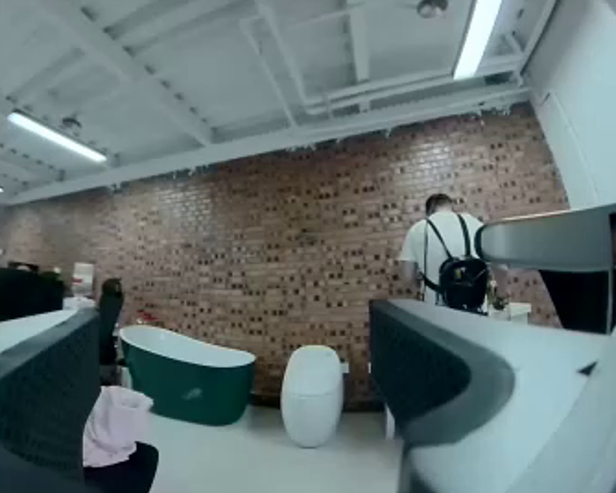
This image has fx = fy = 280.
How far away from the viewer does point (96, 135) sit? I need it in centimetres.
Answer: 271
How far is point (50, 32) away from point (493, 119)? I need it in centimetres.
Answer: 406
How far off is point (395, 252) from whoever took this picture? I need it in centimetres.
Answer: 250
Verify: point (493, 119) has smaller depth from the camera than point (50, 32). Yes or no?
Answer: no
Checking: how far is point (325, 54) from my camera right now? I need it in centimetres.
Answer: 200
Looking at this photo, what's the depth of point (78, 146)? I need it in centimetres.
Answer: 217
